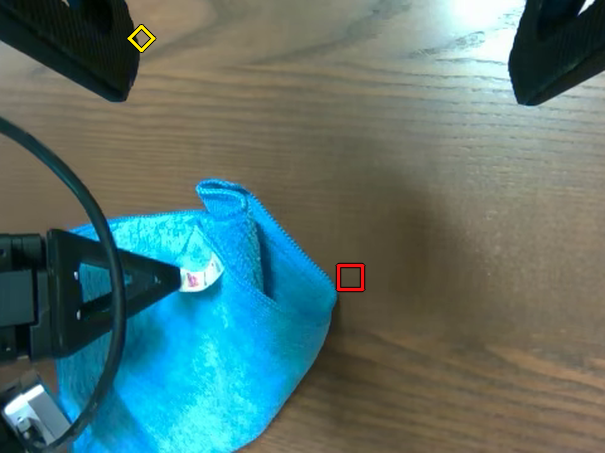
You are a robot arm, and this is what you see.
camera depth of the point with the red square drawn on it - 280 mm
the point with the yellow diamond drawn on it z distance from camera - 312 mm
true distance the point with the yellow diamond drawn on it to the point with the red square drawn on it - 236 mm
